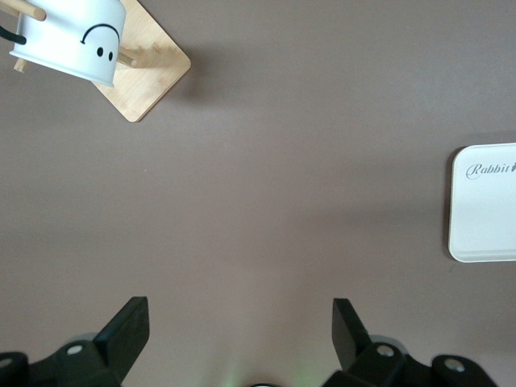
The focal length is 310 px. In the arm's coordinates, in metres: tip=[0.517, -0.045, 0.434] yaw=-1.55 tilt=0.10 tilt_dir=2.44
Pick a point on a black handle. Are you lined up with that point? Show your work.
Black handle: pixel (18, 40)
Spot straight below the gripper: (271, 191)
Error right in the image ≈ -0.213 m
Error up in the image ≈ 0.186 m
Image right, in the arm's axes = (cos(yaw), sin(yaw)) = (cos(-1.55), sin(-1.55)) = (0.021, -1.000)
Image up, in the arm's axes = (-sin(yaw), cos(yaw)) = (1.000, 0.021)
Move = error right × image right + error up × image up = -0.213 × (0.021, -1.000) + 0.186 × (1.000, 0.021) = (0.182, 0.217) m
Goal = tip + move = (0.517, -0.045) + (0.182, 0.217) = (0.699, 0.172) m
Length of the move = √(0.182² + 0.217²) = 0.283 m
Lined up (within 0.02 m)? 0.283 ≥ 0.02, so no
